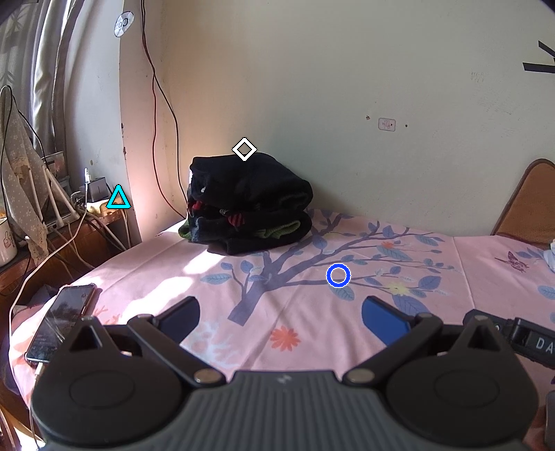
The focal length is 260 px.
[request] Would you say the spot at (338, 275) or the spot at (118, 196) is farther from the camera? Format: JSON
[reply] {"estimate": "spot at (118, 196)"}
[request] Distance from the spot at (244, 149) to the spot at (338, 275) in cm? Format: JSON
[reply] {"estimate_cm": 38}
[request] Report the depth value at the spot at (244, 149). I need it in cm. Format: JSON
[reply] {"estimate_cm": 58}
